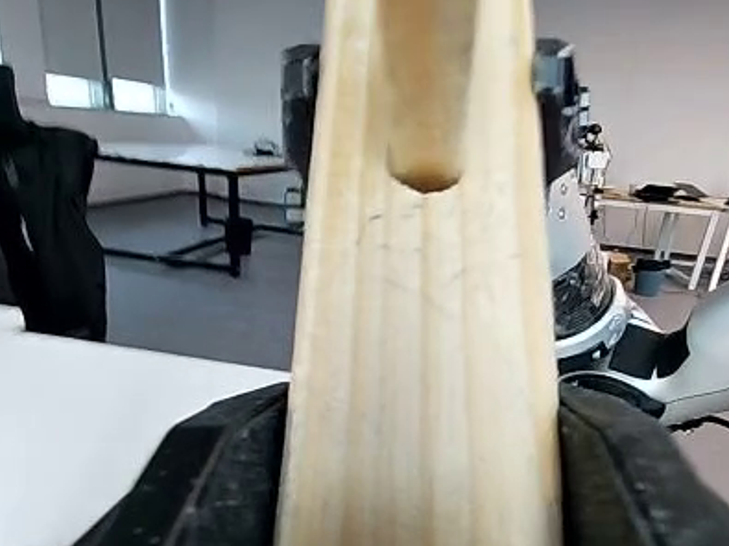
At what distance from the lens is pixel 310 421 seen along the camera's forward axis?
75 millimetres

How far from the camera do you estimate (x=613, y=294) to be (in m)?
0.341

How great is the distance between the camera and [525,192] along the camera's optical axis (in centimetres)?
8.8

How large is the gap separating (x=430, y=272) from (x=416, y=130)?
2.3cm

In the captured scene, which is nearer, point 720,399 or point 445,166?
point 445,166

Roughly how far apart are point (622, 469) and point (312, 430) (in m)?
0.040

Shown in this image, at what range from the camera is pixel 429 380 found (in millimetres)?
76

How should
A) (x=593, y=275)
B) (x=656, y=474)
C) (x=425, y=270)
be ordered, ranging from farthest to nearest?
(x=593, y=275) > (x=425, y=270) > (x=656, y=474)

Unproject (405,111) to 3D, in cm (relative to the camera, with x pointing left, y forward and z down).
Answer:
(-0.6, 9.1, -2.5)

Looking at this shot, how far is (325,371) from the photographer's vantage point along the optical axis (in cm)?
7.8

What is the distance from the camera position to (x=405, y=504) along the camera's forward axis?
0.225ft

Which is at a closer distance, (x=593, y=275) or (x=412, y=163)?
(x=412, y=163)

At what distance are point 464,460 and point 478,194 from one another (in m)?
0.040

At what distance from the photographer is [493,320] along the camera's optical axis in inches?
3.10

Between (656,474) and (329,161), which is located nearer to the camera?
(656,474)

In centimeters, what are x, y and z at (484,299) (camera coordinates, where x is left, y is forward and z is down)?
(-1.7, 8.0, 0.4)

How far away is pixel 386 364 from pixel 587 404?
0.030 m

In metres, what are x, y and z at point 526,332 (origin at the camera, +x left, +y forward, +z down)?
(-0.023, 0.079, 0.009)

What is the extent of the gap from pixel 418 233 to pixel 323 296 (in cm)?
1.7

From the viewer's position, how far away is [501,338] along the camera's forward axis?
0.254 ft

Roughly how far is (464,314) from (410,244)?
1.4cm

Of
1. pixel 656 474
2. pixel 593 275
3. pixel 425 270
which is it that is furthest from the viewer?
pixel 593 275

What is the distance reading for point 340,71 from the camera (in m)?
0.096
